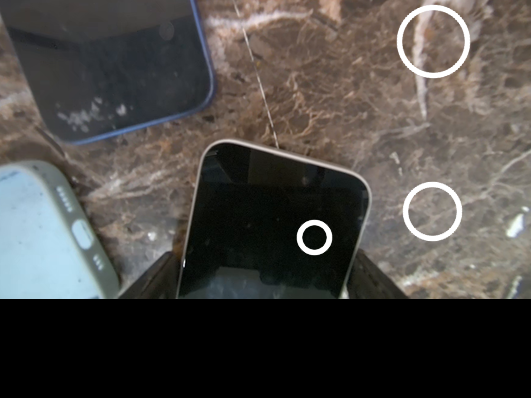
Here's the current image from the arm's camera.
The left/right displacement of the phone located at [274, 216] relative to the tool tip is 0.6cm to the right.
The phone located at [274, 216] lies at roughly 8.6cm from the camera.
